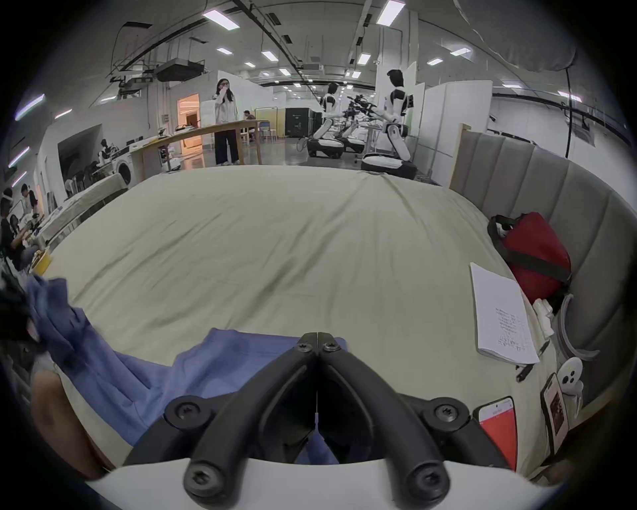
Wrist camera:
the surface at (294, 231) observed depth: 0.392 metres.
the surface at (458, 180) observed depth: 0.733 metres.
the surface at (441, 153) observed depth: 2.256 metres.
the surface at (434, 209) observed depth: 0.542 metres.
the surface at (455, 128) observed depth: 1.810 metres.
the surface at (244, 277) observed depth: 0.281 metres.
depth to the surface at (446, 273): 0.307 metres.
